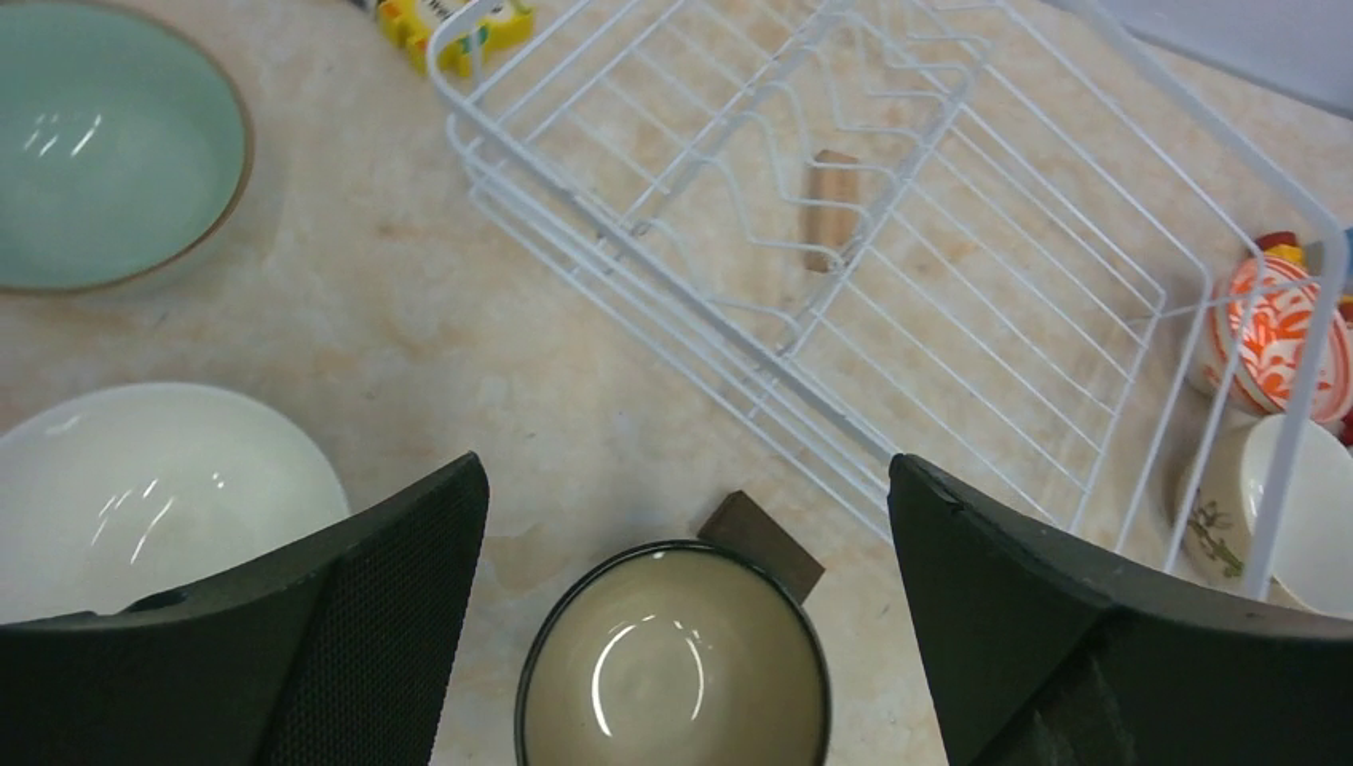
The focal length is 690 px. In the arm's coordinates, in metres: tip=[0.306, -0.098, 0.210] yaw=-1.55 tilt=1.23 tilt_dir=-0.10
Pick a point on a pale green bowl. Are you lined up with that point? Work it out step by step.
Pale green bowl: at (125, 118)
Spot straight below the gripper: (556, 553)
Error right in the image ~ -0.194 m
Error up in the image ~ 0.162 m
Image right, in the arm's axes = (cos(yaw), sin(yaw)) = (cos(-1.55), sin(-1.55)) = (0.021, -1.000)
Image up, in the arm's axes = (-sin(yaw), cos(yaw)) = (1.000, 0.021)
Move = error right * image right + error up * image up = -0.194 * (0.021, -1.000) + 0.162 * (1.000, 0.021) = (0.158, 0.197) m
New position = tip + move = (0.306, -0.098) + (0.158, 0.197) = (0.464, 0.099) m
Distance to move = sqrt(0.158**2 + 0.197**2) = 0.253 m
Lined up (within 0.02 m)? 0.253 >= 0.02, so no
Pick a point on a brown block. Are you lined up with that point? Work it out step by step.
Brown block: at (739, 527)
Spot straight below the gripper: (556, 553)
Error right in the image ~ 0.085 m
Error up in the image ~ 0.014 m
Image right, in the arm's axes = (cos(yaw), sin(yaw)) = (cos(-1.55), sin(-1.55)) = (0.021, -1.000)
Image up, in the arm's axes = (-sin(yaw), cos(yaw)) = (1.000, 0.021)
Move = error right * image right + error up * image up = 0.085 * (0.021, -1.000) + 0.014 * (1.000, 0.021) = (0.016, -0.085) m
New position = tip + move = (0.306, -0.098) + (0.016, -0.085) = (0.322, -0.183) m
Distance to move = sqrt(0.016**2 + (-0.085)**2) = 0.086 m
Lined up (within 0.02 m)? 0.086 >= 0.02, so no
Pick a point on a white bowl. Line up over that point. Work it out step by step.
White bowl: at (166, 479)
Spot straight below the gripper: (556, 553)
Error right in the image ~ -0.156 m
Error up in the image ~ 0.020 m
Image right, in the arm's axes = (cos(yaw), sin(yaw)) = (cos(-1.55), sin(-1.55)) = (0.021, -1.000)
Image up, in the arm's axes = (-sin(yaw), cos(yaw)) = (1.000, 0.021)
Move = error right * image right + error up * image up = -0.156 * (0.021, -1.000) + 0.020 * (1.000, 0.021) = (0.017, 0.156) m
New position = tip + move = (0.306, -0.098) + (0.017, 0.156) = (0.323, 0.058) m
Distance to move = sqrt(0.017**2 + 0.156**2) = 0.157 m
Lined up already (within 0.02 m)? 0.157 >= 0.02, so no
